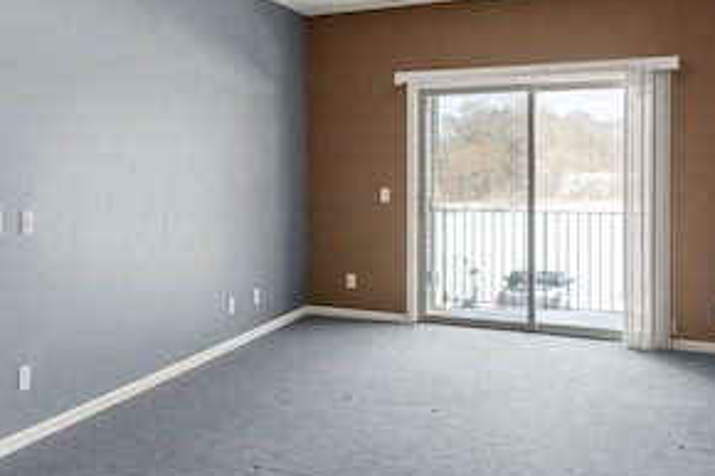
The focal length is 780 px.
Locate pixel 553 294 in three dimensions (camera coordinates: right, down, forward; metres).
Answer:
(1.53, 0.43, 6.48)

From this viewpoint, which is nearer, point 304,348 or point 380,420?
point 380,420

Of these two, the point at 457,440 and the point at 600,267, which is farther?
the point at 600,267

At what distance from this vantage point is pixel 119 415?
164 inches

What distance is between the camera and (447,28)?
6336 mm

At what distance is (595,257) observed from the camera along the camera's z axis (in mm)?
6367

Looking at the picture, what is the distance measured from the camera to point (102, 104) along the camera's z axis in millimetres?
4149

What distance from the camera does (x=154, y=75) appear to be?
462 cm

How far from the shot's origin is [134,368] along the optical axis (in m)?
4.56

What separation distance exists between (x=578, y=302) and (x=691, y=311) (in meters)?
0.82

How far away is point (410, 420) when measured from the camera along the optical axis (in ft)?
14.0

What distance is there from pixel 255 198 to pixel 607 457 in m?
3.18

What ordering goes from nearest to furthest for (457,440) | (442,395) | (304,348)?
(457,440) → (442,395) → (304,348)

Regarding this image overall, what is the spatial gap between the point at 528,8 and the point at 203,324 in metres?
3.46

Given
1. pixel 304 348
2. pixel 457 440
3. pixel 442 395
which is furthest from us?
pixel 304 348

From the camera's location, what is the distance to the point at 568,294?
21.2ft

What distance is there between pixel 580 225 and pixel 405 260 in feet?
4.64

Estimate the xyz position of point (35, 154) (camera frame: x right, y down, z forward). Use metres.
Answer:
(-1.59, -0.41, 3.67)

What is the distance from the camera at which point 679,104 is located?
19.2ft

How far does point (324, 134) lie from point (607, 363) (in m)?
2.93

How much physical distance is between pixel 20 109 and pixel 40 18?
485 mm

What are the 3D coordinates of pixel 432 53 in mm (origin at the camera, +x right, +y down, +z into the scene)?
(603, -1536, 6392)

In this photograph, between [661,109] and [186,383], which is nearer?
[186,383]
